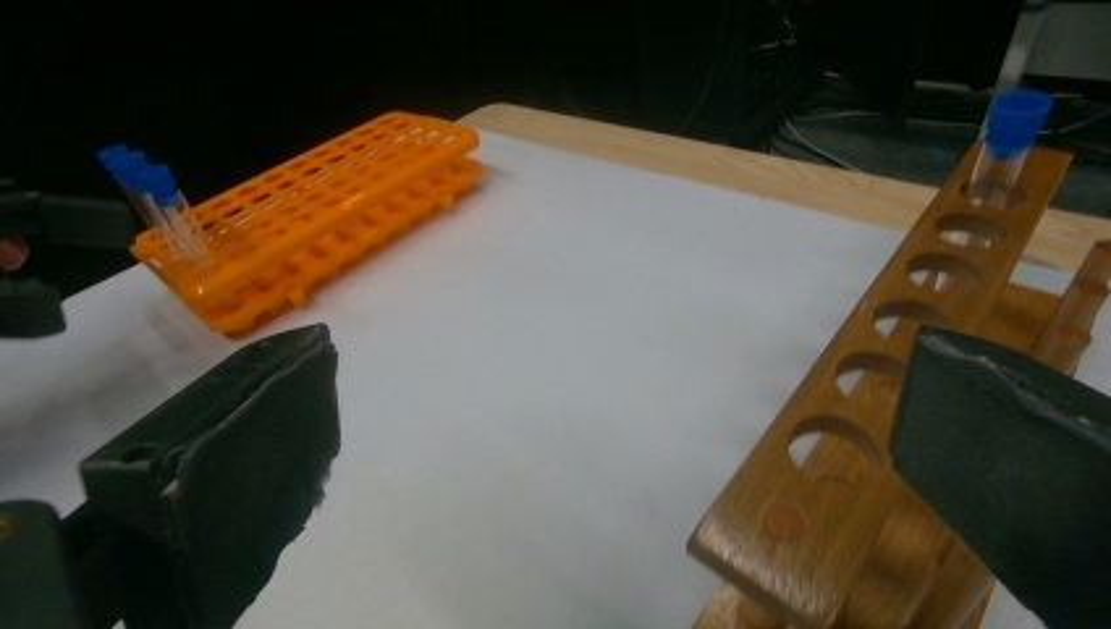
**Question:** Please, the length of the blue cap located at [1020, 106]?
**Answer:** 2.4 cm

**Question:** How far is the blue cap located at [1020, 106] from where the picture was taken?
**Answer:** 19.8 cm

**Question:** Work out how long the orange rack located at [334, 203] is.
**Answer:** 23.6 cm

**Question:** How much distance separates the camera from the wooden tube rack located at [834, 554]?
**Answer:** 13.1 cm

